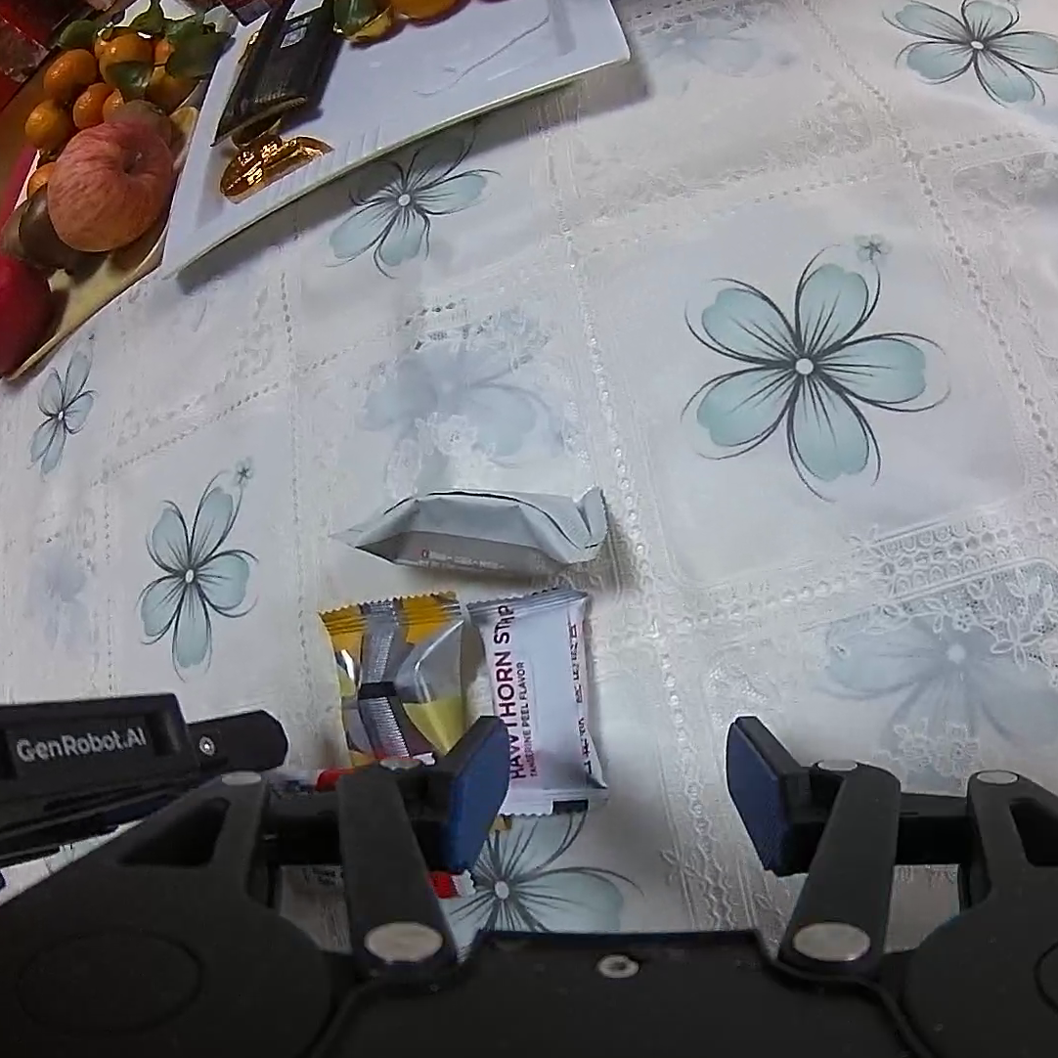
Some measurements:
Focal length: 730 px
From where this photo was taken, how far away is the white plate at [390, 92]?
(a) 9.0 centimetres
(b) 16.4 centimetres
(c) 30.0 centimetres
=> (c)
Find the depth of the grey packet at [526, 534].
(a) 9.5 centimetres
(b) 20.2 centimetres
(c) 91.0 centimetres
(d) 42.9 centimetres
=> (b)
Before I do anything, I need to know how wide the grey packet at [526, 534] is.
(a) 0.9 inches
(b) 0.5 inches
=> (a)
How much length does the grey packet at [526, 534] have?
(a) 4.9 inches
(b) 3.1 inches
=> (b)
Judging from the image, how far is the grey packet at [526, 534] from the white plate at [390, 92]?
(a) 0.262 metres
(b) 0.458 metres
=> (a)
